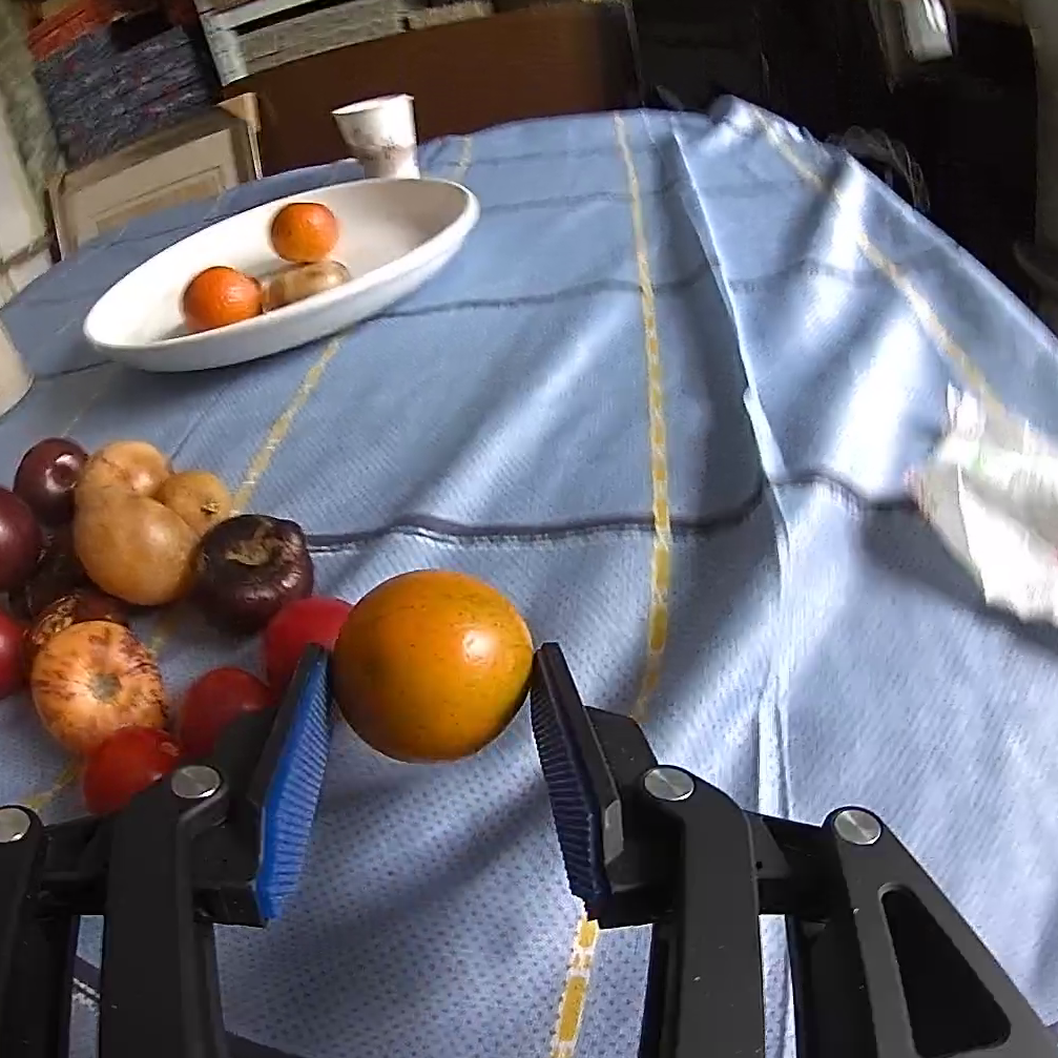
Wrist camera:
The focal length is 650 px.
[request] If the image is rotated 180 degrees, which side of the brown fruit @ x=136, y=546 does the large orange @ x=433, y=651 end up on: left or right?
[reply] Left.
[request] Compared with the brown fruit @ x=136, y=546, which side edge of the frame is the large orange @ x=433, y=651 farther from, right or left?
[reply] Left.
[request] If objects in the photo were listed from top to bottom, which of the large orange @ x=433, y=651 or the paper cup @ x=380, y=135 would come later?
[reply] The large orange.
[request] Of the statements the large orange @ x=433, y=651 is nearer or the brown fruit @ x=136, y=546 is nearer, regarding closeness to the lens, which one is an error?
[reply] The brown fruit is nearer.
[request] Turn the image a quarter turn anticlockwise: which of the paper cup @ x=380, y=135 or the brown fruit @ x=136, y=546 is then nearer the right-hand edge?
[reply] The brown fruit.
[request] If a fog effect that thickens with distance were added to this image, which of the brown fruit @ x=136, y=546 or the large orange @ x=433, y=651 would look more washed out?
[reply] The brown fruit.
